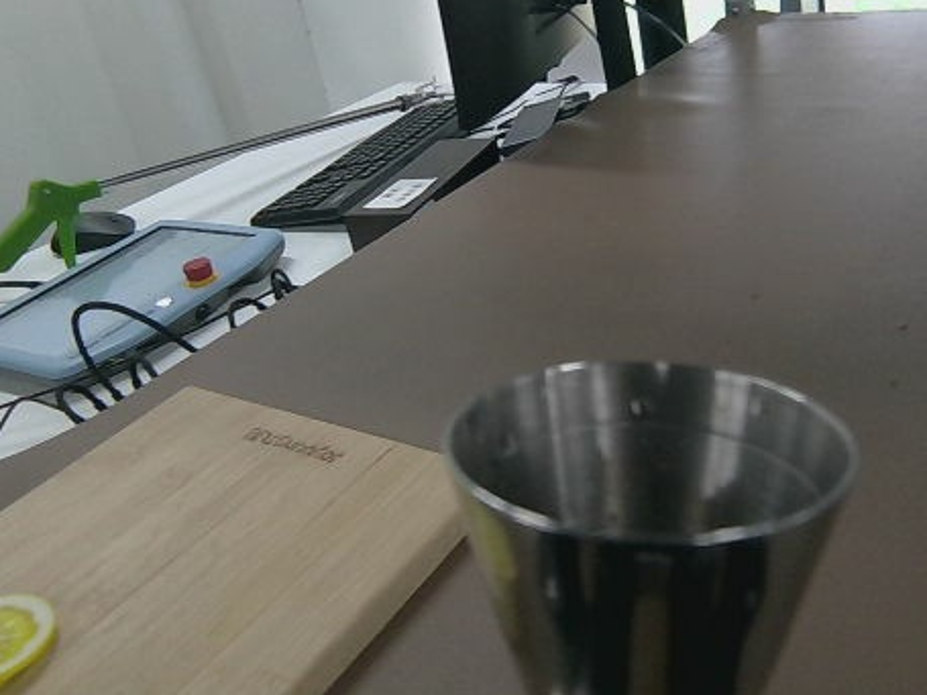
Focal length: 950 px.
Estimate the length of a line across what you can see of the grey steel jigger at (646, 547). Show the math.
Real span ≈ 3.7 cm
Endpoints: (471, 547), (820, 547)
Apparent span = 820 - 471 = 349 px
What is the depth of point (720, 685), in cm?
10.1
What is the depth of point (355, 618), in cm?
38.5
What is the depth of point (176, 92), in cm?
254.3
